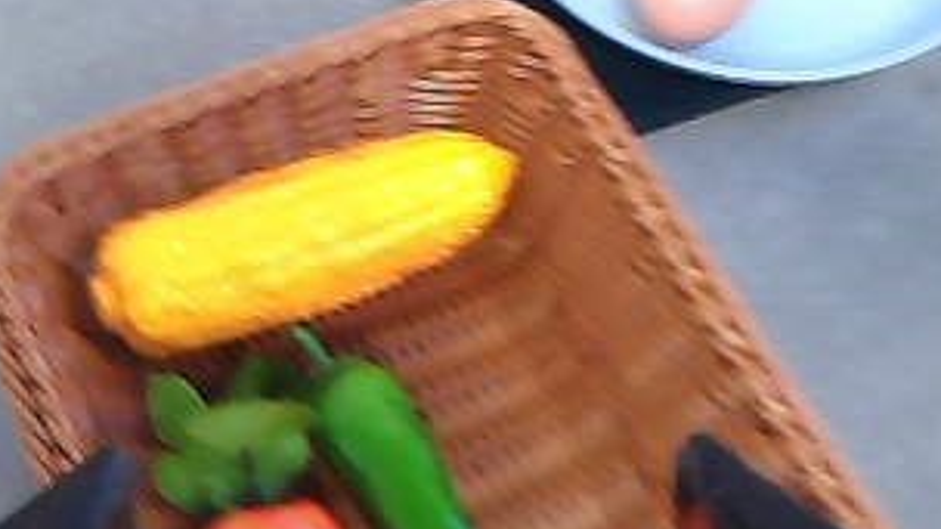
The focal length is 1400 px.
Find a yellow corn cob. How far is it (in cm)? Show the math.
Location: (292, 242)
Edge pixels: (95, 299), (511, 178)
Apparent span = sqrt((511 - 95)^2 + (299 - 178)^2) = 433 px
True span ≈ 13.5 cm
Distance = focal length * true span / apparent span = 1400 * 13.5 / 433 = 43.6 cm
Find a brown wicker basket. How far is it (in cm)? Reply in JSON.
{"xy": [586, 335], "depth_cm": 44.9}
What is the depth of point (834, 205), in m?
0.498
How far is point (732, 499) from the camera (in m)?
0.112
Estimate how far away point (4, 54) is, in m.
0.527
